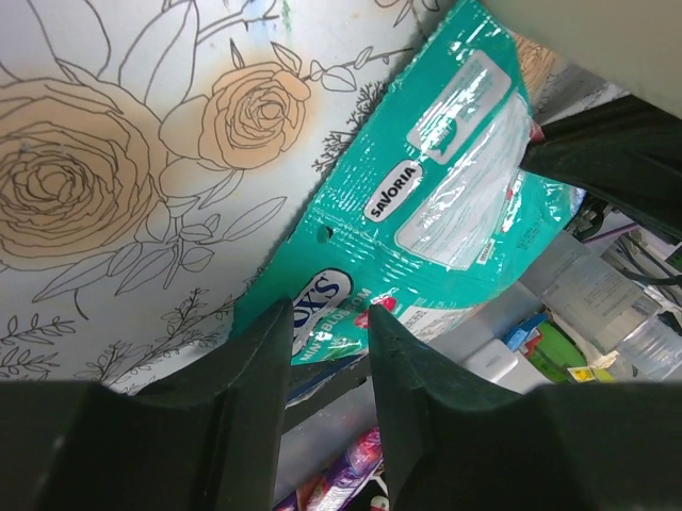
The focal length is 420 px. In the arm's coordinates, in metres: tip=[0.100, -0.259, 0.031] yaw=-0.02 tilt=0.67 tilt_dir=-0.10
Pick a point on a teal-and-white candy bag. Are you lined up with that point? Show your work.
Teal-and-white candy bag: at (424, 223)
Where the gripper would land if it went straight down: (328, 309)
Error right in the image ≈ 0.036 m
Error up in the image ≈ 0.026 m
Image right, in the arm's axes = (cos(yaw), sin(yaw)) = (cos(-0.02), sin(-0.02)) = (1.000, -0.020)
Image up, in the arm's axes = (-sin(yaw), cos(yaw)) = (0.020, 1.000)
Move = error right × image right + error up × image up = 0.036 × (1.000, -0.020) + 0.026 × (0.020, 1.000) = (0.037, 0.025) m
Goal = tip + move = (0.100, -0.259) + (0.037, 0.025) = (0.137, -0.234) m
Length of the move = √(0.037² + 0.025²) = 0.045 m
Lined up (within 0.02 m)? 0.045 ≥ 0.02, so no
